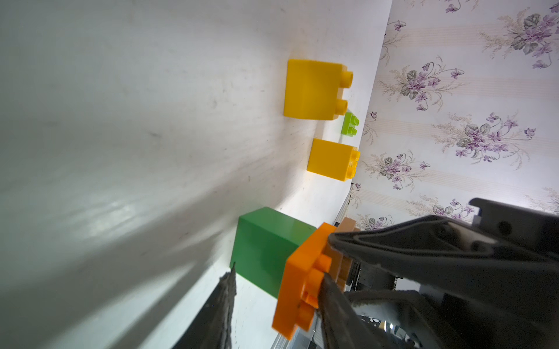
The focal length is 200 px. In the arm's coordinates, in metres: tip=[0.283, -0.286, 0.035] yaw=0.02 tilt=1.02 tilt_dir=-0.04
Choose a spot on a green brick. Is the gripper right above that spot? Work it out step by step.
Green brick: pixel (265, 247)
Where the gripper would land: (276, 282)
Gap right in the picture ≈ 0.010 m, ignoring height (the point only appears left of the landing spot because of the viewpoint)
Gap up in the picture ≈ 0.006 m
Picture right, in the arm's axes = (cos(yaw), sin(yaw)) = (cos(0.02), sin(0.02)) = (1.000, 0.020)
Picture up, in the arm's axes = (-sin(yaw), cos(yaw)) = (-0.020, 1.000)
Move = gap right × picture right + gap up × picture up = 0.010 × (1.000, 0.020) + 0.006 × (-0.020, 1.000) = (0.010, 0.006) m
Target = tip + move = (0.283, -0.286) + (0.010, 0.006) = (0.293, -0.280) m
Length of the move = √(0.010² + 0.006²) = 0.012 m
Lined up (within 0.02 m)? 0.012 < 0.02, so yes
